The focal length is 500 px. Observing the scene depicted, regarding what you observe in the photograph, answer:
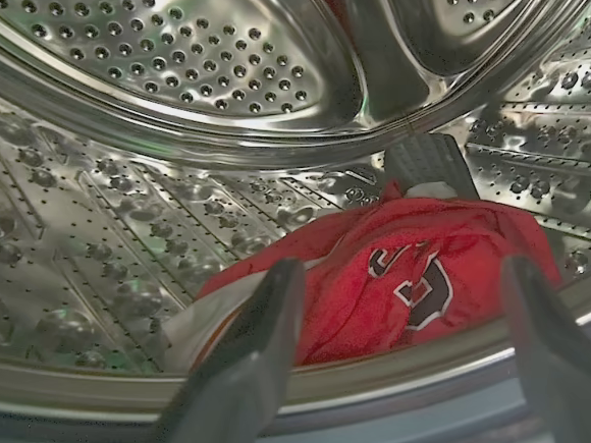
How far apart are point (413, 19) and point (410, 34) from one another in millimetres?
12

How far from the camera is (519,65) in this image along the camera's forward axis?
404mm

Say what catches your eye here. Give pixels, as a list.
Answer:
- dark graphic [408, 292]

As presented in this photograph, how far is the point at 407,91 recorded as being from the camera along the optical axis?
451 millimetres

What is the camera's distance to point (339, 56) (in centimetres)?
43.3

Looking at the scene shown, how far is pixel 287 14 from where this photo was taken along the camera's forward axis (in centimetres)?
41.6

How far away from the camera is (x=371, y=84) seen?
1.474ft

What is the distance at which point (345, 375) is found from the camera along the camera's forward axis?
7.89 inches

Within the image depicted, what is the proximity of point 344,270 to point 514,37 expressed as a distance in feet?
1.011

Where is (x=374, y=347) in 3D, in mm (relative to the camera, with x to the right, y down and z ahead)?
(33, 54, 213)

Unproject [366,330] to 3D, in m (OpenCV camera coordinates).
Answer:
(0.030, 0.047, 0.213)

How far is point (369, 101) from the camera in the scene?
1.498ft

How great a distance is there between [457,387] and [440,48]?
0.331 meters

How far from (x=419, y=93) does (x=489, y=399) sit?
1.085 feet

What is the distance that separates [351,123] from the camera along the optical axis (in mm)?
461
